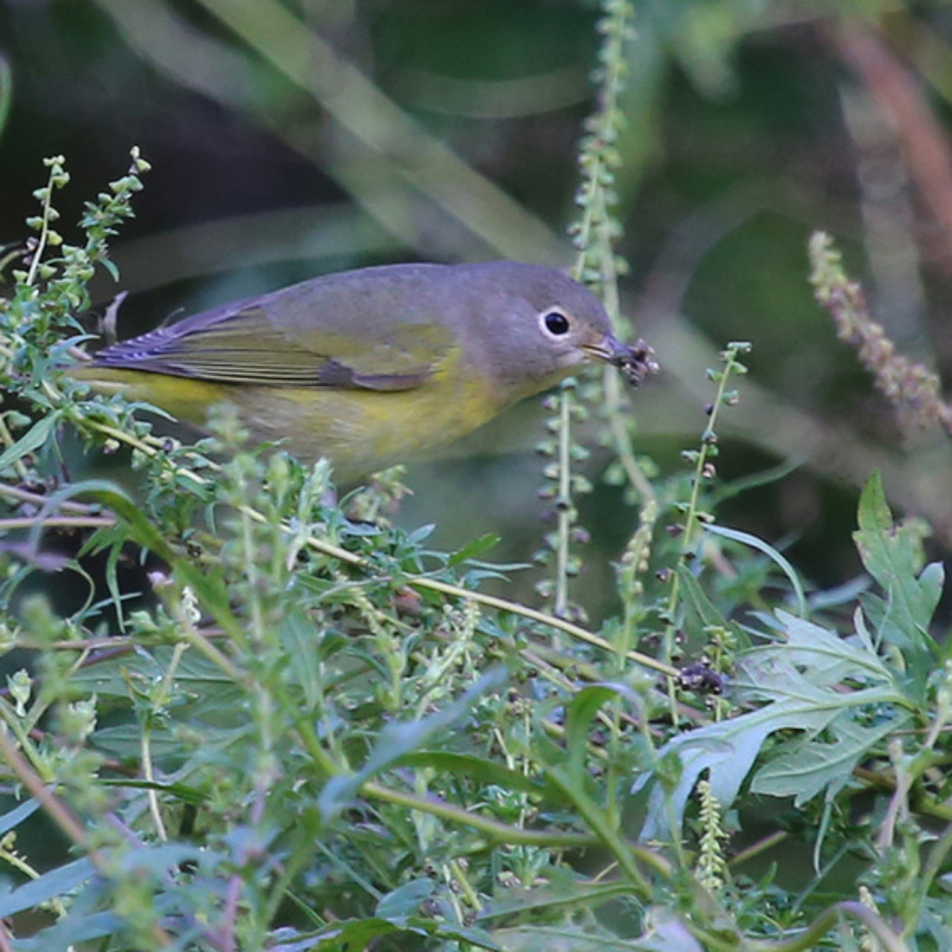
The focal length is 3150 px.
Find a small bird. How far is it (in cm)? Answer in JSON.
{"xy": [375, 360], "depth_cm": 54.8}
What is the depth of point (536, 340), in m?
0.564
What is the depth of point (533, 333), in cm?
56.3
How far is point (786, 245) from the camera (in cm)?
63.1
